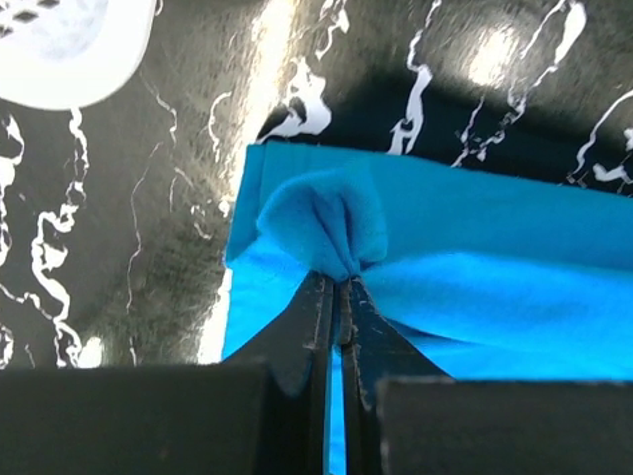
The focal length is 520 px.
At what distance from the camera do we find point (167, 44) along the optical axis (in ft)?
0.86

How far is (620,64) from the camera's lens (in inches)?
9.17

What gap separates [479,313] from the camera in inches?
8.43

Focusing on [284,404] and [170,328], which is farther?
[170,328]

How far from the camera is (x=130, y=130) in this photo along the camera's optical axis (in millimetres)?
290

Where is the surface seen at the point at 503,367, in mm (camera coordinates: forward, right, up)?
(238, 86, -60)

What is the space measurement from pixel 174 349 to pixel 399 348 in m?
0.31

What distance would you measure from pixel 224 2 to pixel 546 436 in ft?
0.84

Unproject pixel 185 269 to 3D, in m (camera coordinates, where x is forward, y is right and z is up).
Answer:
(0.335, -0.082, -0.020)

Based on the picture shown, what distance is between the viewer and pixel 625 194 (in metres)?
0.26

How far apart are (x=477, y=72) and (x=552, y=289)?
0.355 ft

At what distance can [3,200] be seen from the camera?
1.075ft

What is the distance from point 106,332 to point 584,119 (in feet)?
1.09

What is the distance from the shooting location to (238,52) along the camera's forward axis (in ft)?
0.85

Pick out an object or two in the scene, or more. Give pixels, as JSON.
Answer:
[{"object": "cloth", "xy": [560, 274]}]

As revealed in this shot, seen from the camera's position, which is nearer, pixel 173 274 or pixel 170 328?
pixel 173 274

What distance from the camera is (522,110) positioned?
0.25 metres

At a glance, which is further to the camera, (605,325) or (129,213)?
(129,213)
